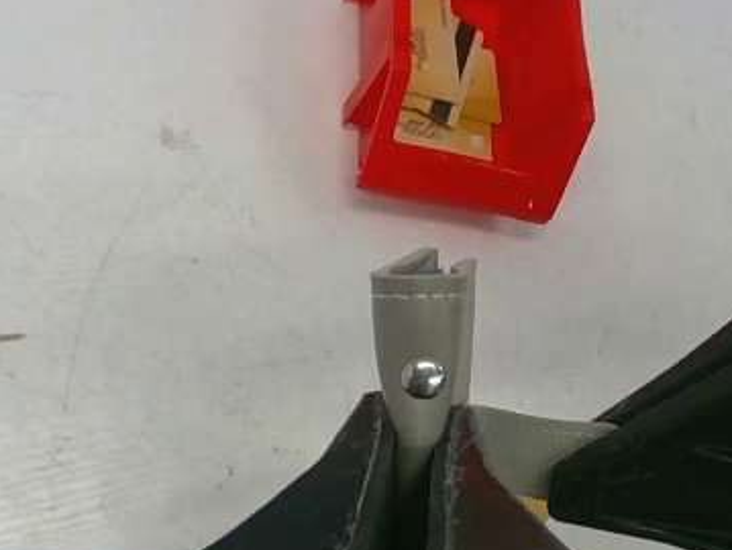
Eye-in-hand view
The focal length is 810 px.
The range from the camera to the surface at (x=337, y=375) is 16.3 inches.
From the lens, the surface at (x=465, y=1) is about 20.9 inches away.
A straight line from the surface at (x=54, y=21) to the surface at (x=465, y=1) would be 9.8 inches long.
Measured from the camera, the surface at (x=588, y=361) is 18.7 inches away.
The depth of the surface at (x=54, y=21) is 16.8 inches.
